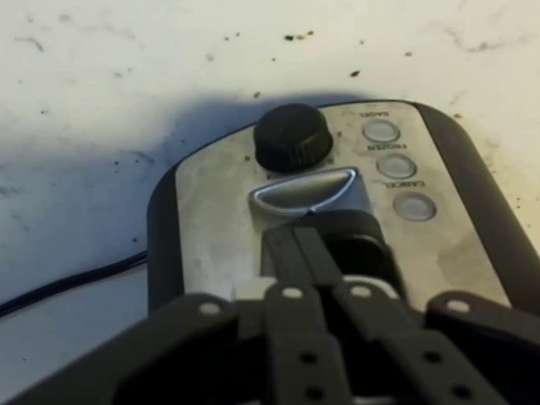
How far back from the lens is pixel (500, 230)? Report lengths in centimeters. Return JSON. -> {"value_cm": 20.4}
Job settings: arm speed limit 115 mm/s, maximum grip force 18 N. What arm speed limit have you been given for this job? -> 115 mm/s
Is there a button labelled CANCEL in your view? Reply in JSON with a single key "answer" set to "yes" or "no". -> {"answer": "yes"}
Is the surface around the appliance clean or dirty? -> It's dirty, with dark crumbs and specks scattered over it.
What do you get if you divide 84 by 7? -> 84 divided by 7 is 12.
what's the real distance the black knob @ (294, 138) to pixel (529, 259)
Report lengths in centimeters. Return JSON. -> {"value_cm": 8.5}
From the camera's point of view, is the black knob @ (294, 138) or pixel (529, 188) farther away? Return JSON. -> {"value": "pixel (529, 188)"}
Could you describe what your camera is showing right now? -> I'm looking down at the end of a silver and black toaster that has a dial, a lever and three round buttons. My dark gripper reaches in from the bottom of the view, over the lever area. The toaster sits on a pale surface scattered with dark crumbs, and a dark cord runs off to the left.
